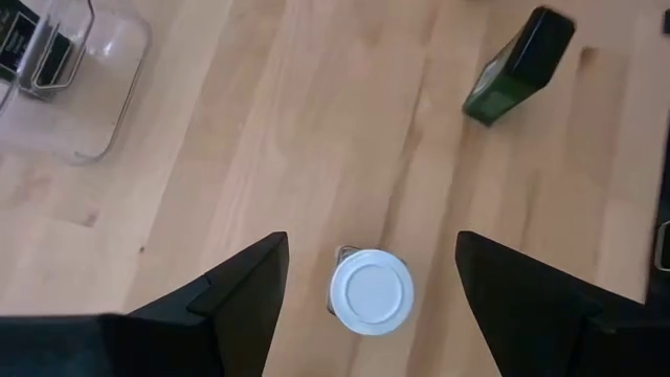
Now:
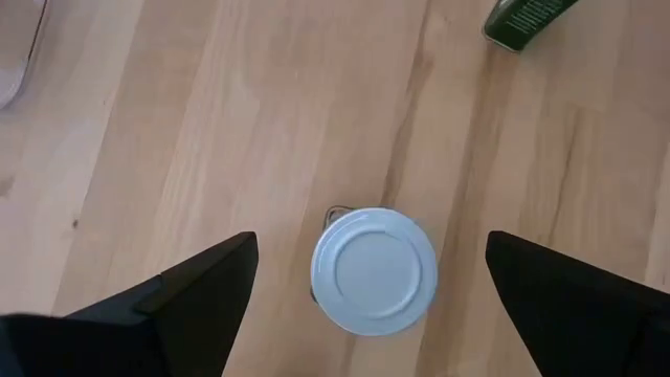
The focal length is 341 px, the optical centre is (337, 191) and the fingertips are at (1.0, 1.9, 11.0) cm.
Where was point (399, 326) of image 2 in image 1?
[390, 328]
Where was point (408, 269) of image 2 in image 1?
[395, 290]
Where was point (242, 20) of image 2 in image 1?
[276, 98]
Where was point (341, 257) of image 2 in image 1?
[351, 281]
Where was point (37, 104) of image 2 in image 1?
[119, 156]
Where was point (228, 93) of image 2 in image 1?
[264, 153]
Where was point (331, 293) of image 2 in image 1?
[343, 305]
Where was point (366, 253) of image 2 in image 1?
[368, 279]
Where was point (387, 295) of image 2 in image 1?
[381, 307]
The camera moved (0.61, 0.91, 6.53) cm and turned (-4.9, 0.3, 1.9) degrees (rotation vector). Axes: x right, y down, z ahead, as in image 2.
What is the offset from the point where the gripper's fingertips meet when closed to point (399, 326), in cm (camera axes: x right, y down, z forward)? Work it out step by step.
In image 1: (390, 328)
Lens distortion: small
Corrected for the turn = (390, 328) rotated by (4.9, -0.3, -1.9) degrees = (391, 293)
Parallax in y = 293 - 326 = -33 px
Pixels from centre = 293 - 191 = 102 px
Depth = (focal length * move down - pixels from centre * move ahead) / parallax = (341 * 0.91 - 102 * 6.53) / (-33) = (310.31 - 666.06) / (-33) = -355.75 / (-33) = 10.8 cm
Right of the camera = (x - centre x) * depth / focal length = (399 - 337) * 10.8 / 341 = 2.0 cm
Down from the camera = (y - centre y) * depth / focal length = (326 - 191) * 10.8 / 341 = 4.3 cm
From the fingertips = (right, down, depth) - fingertips = (2.0, 4.3, 10.8) - (1.0, 1.9, 11.0) = (1.0, 2.4, -0.2) cm
If I closed now, would that point be between the fingertips? no
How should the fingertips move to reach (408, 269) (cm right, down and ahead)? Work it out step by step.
In image 1: (395, 290)
Lens distortion: small, but there's too little parallax to triangulate reliably
Depth: about 11.6 cm
Right of the camera = (x - centre x) * depth / focal length = (408 - 337) * 11.6 / 341 = 2.4 cm
Down from the camera = (y - centre y) * depth / focal length = (269 - 191) * 11.6 / 341 = 2.7 cm
From the fingertips = (right, down, depth) - fingertips = (2.4, 2.7, 11.6) - (1.0, 1.9, 11.0) = (1.4, 0.8, 0.6) cm
If I closed now, would that point be between the fingertips? yes
